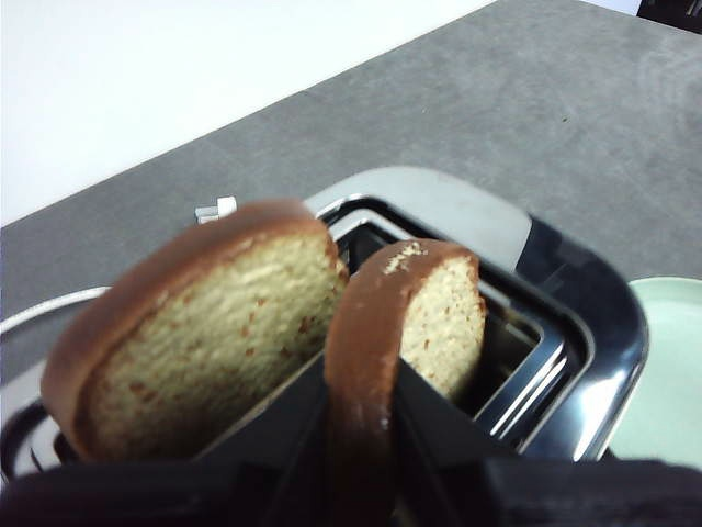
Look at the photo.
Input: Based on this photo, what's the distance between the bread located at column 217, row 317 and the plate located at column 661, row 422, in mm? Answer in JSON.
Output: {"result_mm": 322}
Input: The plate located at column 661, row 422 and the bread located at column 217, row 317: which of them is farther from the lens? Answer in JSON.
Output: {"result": "plate"}
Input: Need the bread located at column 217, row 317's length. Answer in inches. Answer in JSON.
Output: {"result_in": 3.9}
